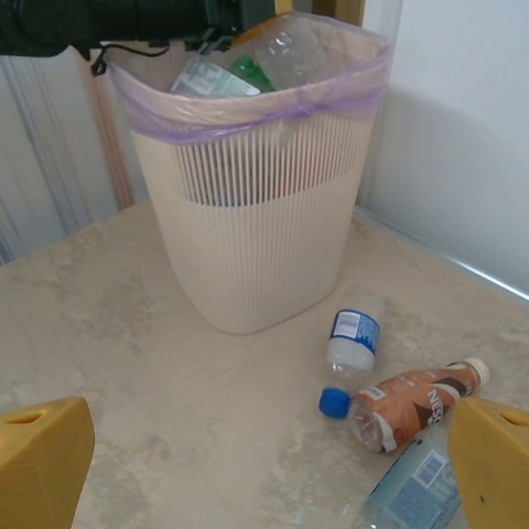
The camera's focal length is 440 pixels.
Would tapping the bottle at x=354, y=338 from the left move it closer to the middle of the image?
[A] no [B] yes
A
Going to the white cap at x=484, y=374 after the bottle at x=354, y=338, would the gripper head left or right?
[A] left [B] right
B
